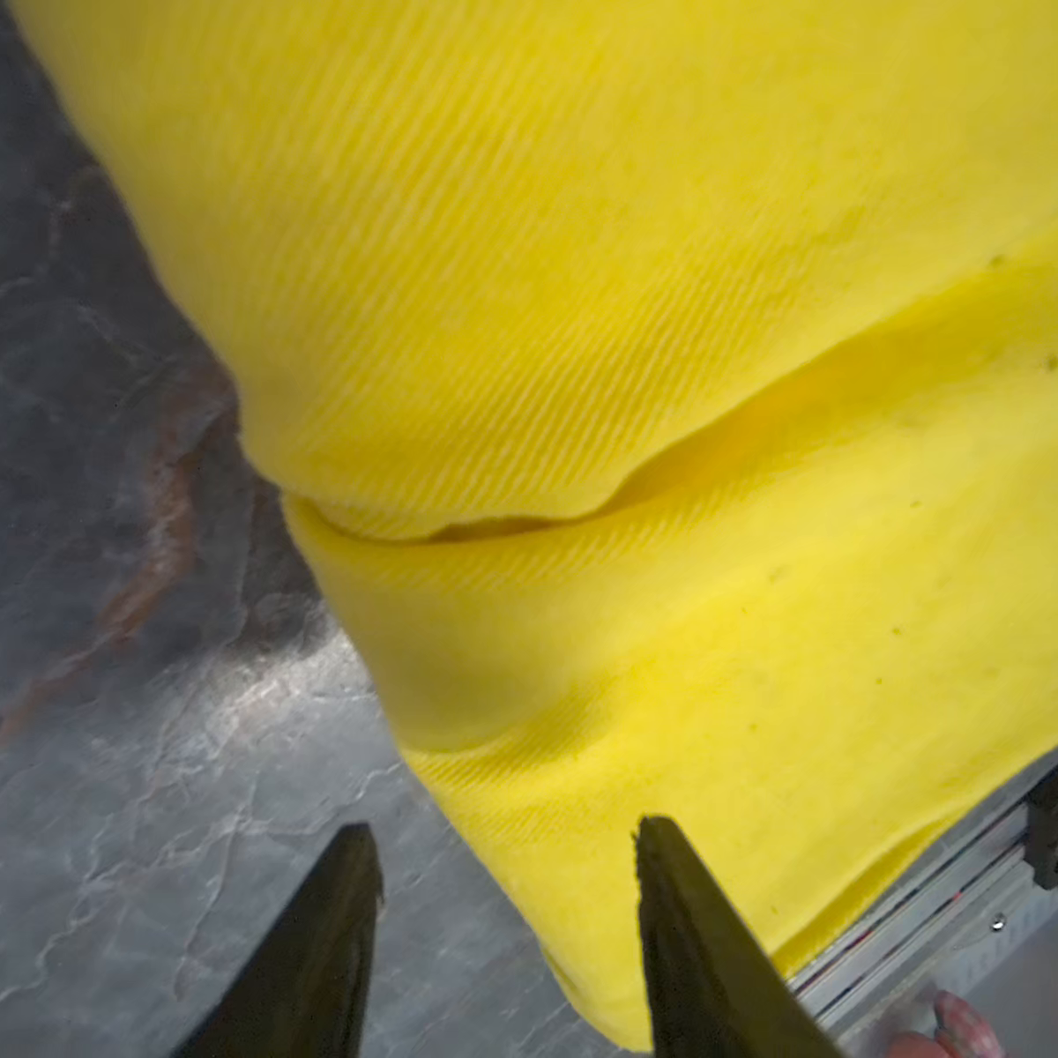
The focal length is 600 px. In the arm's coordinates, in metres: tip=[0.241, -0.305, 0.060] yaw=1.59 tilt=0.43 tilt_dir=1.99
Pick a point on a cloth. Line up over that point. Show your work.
Cloth: pixel (778, 350)
Spot straight below the gripper: (415, 700)
Gap right in the image ≈ 0.032 m
Gap up in the image ≈ 0.073 m
Image right, in the arm's axes = (cos(yaw), sin(yaw)) = (cos(1.59), sin(1.59)) = (-0.019, 1.000)
Image up, in the arm's axes = (-sin(yaw), cos(yaw)) = (-1.000, -0.019)
Move = gap right × image right + gap up × image up = 0.032 × (-0.019, 1.000) + 0.073 × (-1.000, -0.019) = (-0.074, 0.031) m
New position = tip + move = (0.241, -0.305) + (-0.074, 0.031) = (0.167, -0.274) m
Distance to move = √((-0.074)² + 0.031²) = 0.080 m
Lined up before moving (within 0.02 m)? 0.080 ≥ 0.02, so no
